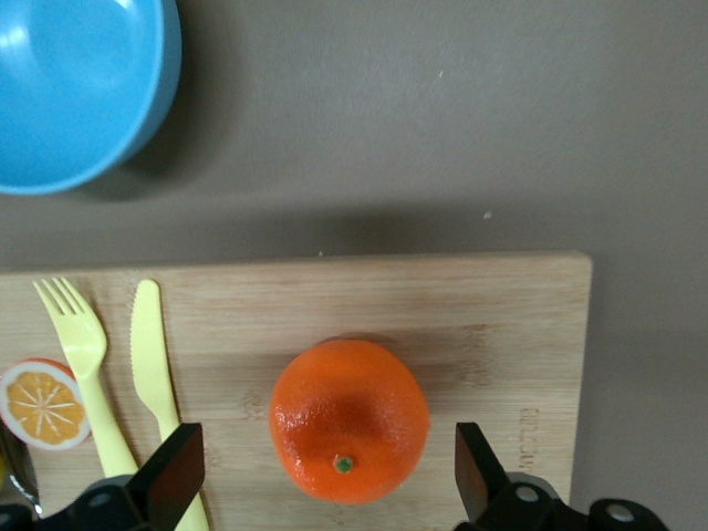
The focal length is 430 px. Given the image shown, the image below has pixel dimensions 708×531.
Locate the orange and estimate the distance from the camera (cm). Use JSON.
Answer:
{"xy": [349, 420], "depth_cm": 18.2}

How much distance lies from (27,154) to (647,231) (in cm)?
30.0

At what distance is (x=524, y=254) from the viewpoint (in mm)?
216

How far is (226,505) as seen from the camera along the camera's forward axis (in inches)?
10.35

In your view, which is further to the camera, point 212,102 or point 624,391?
point 624,391

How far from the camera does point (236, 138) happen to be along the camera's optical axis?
8.58 inches

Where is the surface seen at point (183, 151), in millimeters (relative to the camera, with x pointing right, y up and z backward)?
(-90, 62, -221)

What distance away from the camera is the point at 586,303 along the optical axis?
216mm

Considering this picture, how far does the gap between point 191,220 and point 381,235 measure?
102 mm

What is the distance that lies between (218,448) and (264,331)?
0.270ft

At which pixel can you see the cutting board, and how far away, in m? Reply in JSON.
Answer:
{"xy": [488, 322], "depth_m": 0.222}

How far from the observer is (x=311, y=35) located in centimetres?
20.4

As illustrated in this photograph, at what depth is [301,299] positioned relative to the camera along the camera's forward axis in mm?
225

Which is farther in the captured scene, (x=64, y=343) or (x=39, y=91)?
(x=64, y=343)

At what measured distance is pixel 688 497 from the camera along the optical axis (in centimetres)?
25.2

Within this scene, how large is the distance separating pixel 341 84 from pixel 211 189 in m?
0.086

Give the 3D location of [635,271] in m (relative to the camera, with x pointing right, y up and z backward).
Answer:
(0.144, -0.001, -0.221)

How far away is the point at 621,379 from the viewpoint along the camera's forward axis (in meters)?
0.236
